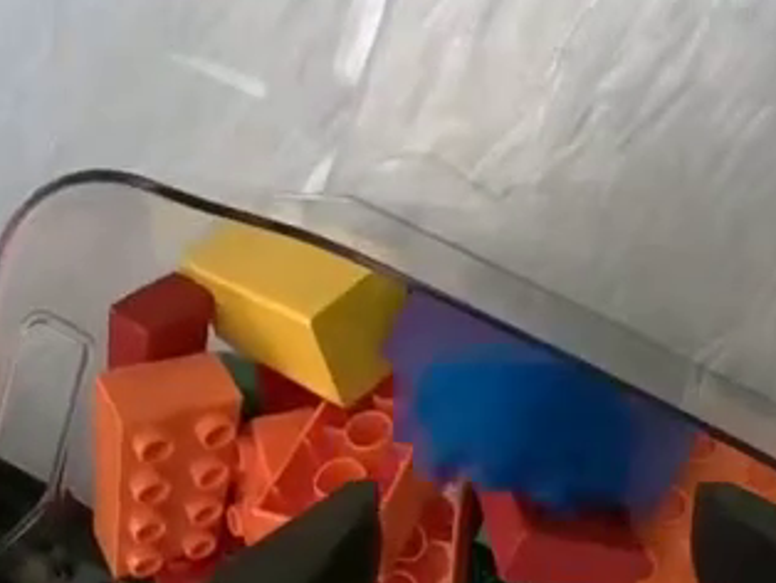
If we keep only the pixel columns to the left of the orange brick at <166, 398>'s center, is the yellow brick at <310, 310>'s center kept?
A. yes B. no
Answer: B
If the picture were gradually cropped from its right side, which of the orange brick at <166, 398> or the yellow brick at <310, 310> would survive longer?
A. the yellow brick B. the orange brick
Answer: B
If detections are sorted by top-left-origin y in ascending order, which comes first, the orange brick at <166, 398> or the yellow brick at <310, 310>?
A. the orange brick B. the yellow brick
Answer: B
